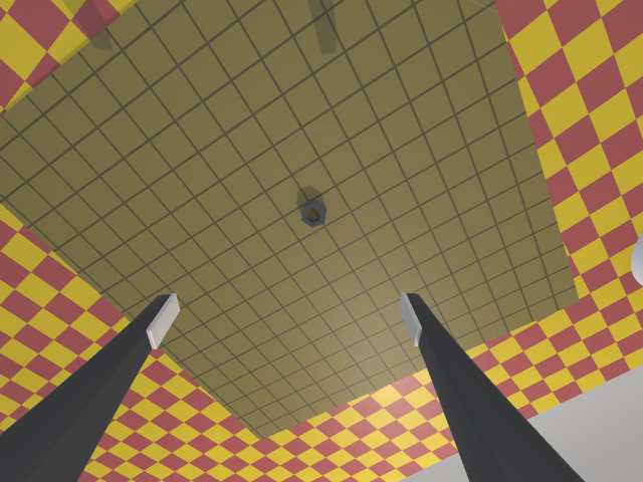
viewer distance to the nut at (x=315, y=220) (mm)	208
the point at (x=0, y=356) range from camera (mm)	257
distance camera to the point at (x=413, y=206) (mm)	211
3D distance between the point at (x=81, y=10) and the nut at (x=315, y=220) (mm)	175
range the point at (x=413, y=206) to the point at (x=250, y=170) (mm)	115
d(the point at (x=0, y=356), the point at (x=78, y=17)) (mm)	282
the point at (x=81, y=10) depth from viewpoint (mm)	162
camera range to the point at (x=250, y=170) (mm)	197
